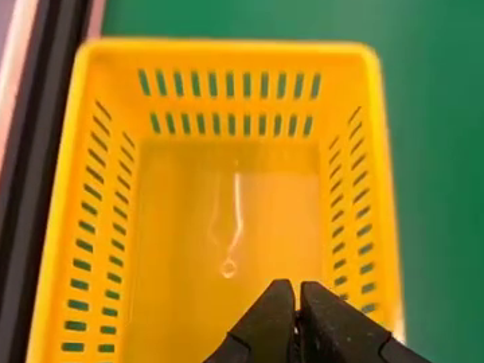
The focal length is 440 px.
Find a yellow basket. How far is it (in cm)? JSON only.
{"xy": [222, 180], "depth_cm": 20.2}
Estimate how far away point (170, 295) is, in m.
0.187
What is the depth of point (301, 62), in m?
0.162
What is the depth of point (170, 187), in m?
0.201
